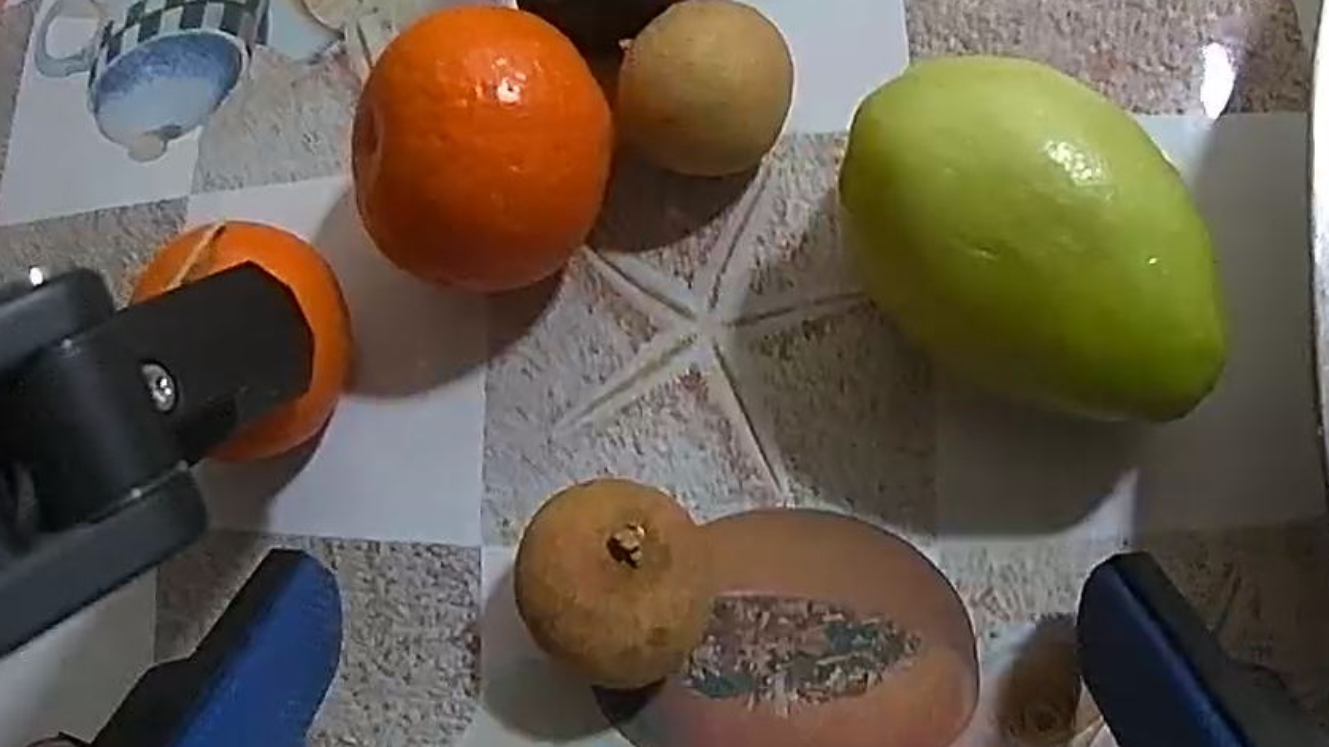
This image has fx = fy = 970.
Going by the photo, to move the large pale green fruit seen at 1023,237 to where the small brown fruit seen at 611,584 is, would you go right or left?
left

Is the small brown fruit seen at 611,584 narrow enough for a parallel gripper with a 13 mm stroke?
no

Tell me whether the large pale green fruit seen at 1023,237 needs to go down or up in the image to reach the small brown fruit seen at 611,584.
down

